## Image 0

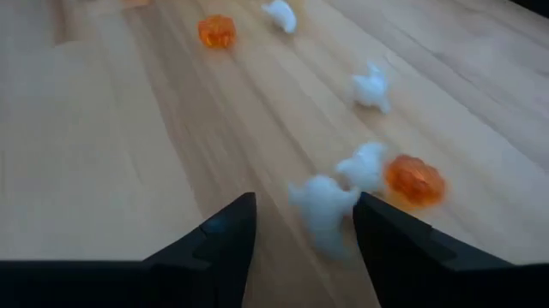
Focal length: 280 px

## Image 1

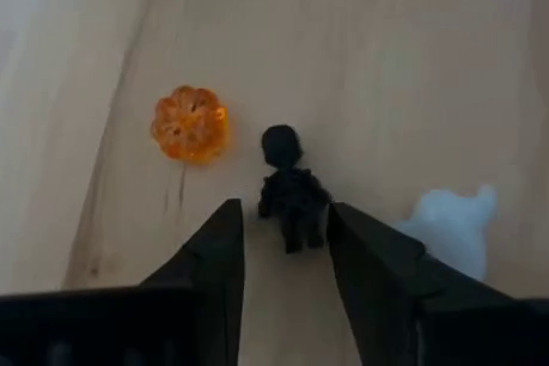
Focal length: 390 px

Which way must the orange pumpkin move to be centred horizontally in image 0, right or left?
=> left
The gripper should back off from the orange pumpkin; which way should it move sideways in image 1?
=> right
